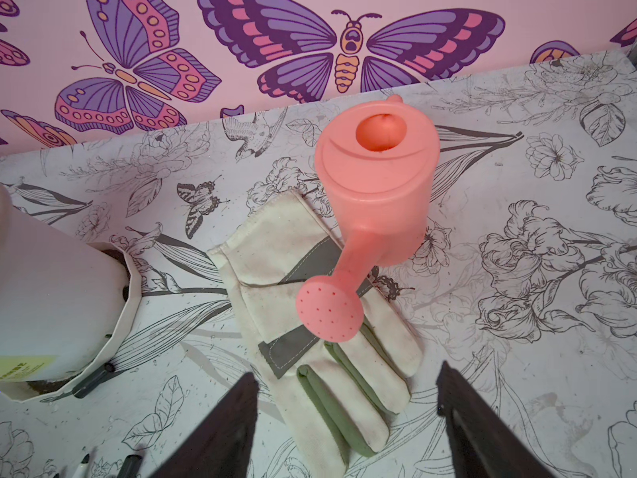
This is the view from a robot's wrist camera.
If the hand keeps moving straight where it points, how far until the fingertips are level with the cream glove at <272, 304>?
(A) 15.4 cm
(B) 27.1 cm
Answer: (A) 15.4 cm
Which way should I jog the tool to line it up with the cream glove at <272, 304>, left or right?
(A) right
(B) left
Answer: (B) left
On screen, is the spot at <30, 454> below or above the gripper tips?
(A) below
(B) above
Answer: (A) below
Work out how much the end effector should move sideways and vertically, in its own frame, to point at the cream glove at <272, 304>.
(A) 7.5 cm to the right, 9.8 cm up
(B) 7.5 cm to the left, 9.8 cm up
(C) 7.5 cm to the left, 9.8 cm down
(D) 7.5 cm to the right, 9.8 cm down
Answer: (C) 7.5 cm to the left, 9.8 cm down
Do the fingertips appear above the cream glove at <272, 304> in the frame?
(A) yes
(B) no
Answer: (B) no
